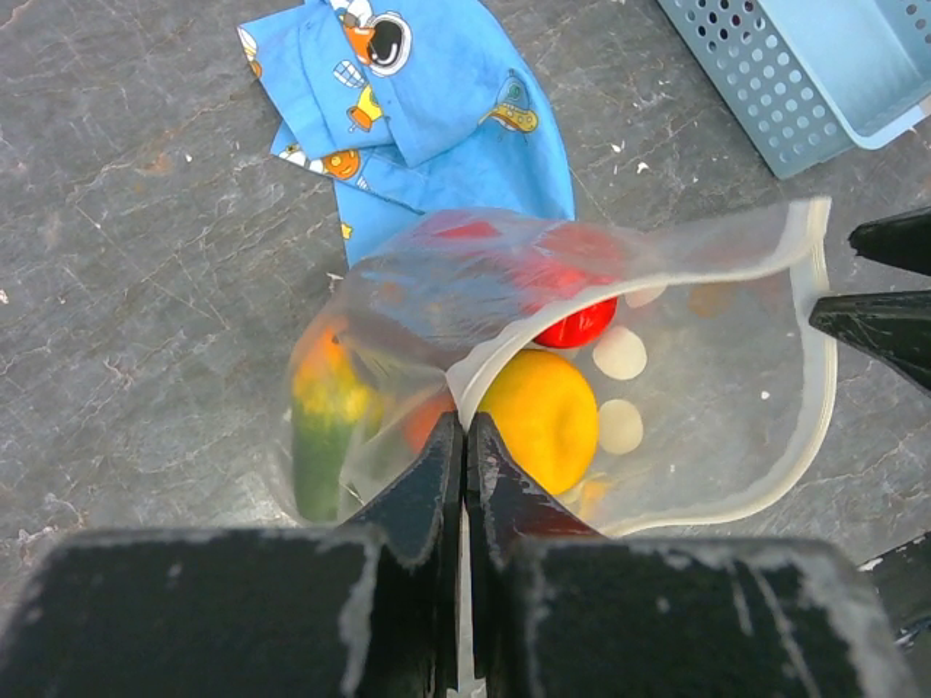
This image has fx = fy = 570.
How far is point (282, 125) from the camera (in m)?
0.391
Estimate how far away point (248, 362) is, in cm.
37.4
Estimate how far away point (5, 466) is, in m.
0.342
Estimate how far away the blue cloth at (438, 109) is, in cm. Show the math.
Actual span ≈ 18.5 cm
Edges: (273, 143), (539, 89)
Span in pixels = sqrt((539 - 273)^2 + (143 - 89)^2) = 271 px
Depth = focal length * actual span / span in pixels = 570 * 18.5 / 271 = 38.9 cm
